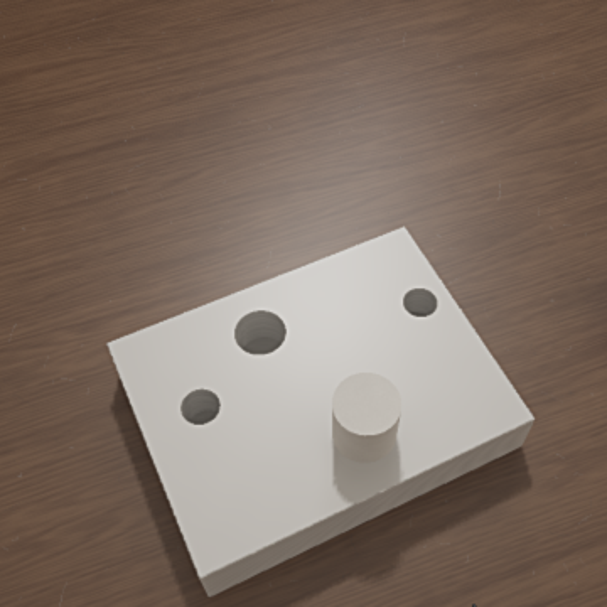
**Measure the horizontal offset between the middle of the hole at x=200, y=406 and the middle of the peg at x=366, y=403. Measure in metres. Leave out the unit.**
0.080

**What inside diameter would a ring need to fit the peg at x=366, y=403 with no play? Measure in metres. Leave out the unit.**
0.031

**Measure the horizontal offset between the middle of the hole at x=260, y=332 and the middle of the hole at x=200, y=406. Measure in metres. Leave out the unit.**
0.050

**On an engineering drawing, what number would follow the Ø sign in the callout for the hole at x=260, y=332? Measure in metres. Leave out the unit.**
0.027

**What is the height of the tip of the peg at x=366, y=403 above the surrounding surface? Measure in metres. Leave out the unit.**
0.031

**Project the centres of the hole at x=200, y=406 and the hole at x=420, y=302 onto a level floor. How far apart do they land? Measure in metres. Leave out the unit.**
0.125

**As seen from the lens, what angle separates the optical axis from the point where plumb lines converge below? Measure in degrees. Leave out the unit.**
33

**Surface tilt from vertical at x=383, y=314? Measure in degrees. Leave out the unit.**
90

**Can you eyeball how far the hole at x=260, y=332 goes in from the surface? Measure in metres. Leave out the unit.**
0.028

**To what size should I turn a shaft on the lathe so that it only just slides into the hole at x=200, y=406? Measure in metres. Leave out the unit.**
0.019

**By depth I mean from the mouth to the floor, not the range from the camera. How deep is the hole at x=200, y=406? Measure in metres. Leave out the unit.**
0.024

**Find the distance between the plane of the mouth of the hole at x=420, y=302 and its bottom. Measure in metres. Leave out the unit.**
0.024

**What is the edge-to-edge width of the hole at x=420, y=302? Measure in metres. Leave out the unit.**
0.018

